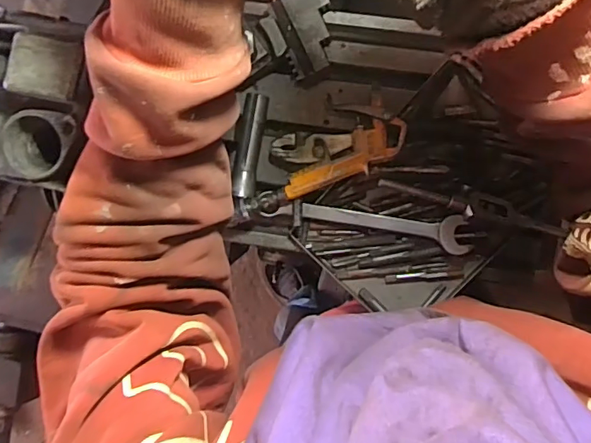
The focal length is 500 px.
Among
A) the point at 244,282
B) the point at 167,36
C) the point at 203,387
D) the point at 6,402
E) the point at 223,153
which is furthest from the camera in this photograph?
the point at 244,282

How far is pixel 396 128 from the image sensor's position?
46.9cm

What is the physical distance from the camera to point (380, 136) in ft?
1.540

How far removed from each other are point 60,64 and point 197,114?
0.089m

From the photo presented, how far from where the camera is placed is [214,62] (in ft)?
0.833

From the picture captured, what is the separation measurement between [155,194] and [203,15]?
107mm

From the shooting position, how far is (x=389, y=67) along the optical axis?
503mm

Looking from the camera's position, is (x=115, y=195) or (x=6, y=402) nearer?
(x=115, y=195)

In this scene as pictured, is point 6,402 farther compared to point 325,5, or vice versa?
point 325,5

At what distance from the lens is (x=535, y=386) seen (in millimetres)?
256

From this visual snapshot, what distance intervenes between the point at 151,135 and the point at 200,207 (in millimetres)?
66

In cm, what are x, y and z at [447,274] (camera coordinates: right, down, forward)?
(15.5, 5.4, 51.2)

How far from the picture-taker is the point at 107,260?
0.297 meters

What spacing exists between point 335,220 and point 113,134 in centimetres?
28.2

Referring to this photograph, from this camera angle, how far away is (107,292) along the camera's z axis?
0.303m

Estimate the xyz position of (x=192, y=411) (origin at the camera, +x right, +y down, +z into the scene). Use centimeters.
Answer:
(-6.5, 11.9, 31.6)

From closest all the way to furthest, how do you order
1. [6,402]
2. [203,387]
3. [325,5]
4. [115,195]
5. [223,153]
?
[115,195]
[223,153]
[203,387]
[6,402]
[325,5]

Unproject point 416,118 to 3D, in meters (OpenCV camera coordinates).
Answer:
(0.120, -0.101, 0.498)

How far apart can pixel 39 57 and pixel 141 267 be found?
0.430 feet

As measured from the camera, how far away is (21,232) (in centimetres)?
38.1

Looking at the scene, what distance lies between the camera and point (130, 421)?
271mm

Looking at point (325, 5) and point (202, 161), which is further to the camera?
point (325, 5)

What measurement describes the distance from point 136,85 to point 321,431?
19.6 cm
